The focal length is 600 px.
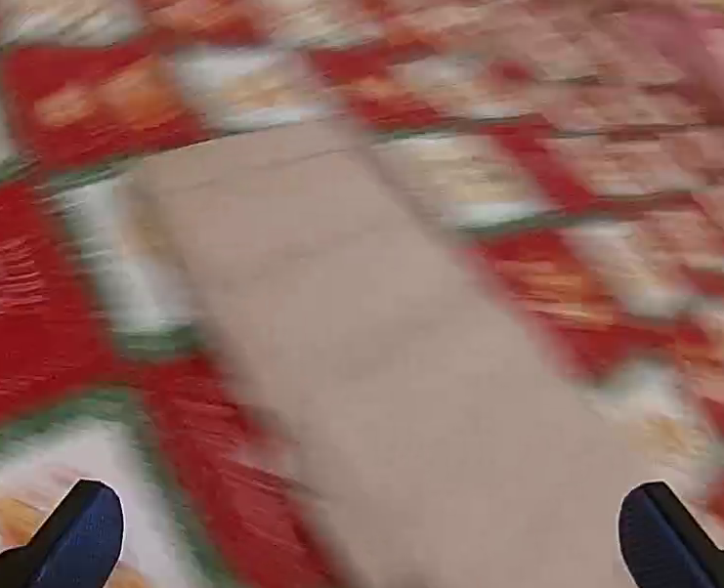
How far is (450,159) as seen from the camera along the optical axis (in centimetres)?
34.8

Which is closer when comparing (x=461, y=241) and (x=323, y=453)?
(x=323, y=453)

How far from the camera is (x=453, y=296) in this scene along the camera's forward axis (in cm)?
25.2

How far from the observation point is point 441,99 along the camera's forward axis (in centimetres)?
40.1

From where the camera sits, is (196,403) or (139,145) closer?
(196,403)

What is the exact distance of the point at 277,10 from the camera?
0.38 meters

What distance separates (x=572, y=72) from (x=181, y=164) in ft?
1.75

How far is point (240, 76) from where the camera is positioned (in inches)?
12.09

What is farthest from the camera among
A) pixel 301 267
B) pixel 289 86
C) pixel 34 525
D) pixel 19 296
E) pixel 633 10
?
pixel 633 10

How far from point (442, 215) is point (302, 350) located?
0.14m

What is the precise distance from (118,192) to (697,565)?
21.9cm

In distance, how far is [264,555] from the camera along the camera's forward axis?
6.26 inches

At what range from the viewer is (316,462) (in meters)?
0.17

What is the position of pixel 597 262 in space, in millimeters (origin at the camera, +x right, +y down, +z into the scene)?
(145, -20, 351)

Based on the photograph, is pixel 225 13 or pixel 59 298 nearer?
pixel 59 298

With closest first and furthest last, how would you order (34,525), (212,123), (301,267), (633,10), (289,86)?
(34,525) → (301,267) → (212,123) → (289,86) → (633,10)

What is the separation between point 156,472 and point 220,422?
0.03m

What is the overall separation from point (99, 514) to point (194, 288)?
4.54 inches

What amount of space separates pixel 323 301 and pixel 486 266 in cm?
10.9

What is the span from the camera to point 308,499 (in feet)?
0.56

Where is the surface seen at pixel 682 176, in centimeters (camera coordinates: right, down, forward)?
(35.2, -13.1, 58.6)

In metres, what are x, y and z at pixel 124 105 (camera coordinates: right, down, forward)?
(-0.109, -0.087, 0.251)

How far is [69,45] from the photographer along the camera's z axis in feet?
0.86
